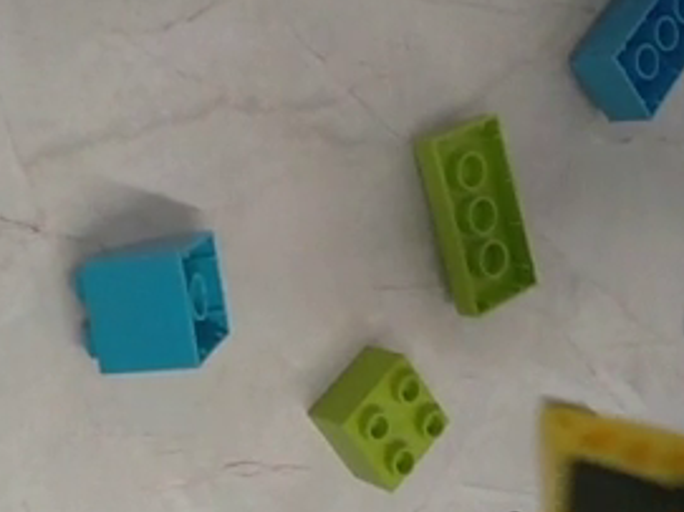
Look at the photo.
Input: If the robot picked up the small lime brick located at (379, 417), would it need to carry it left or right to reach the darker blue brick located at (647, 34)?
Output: Right.
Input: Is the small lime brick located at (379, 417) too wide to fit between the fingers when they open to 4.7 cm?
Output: No.
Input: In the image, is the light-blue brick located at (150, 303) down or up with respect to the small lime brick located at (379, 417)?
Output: Up.
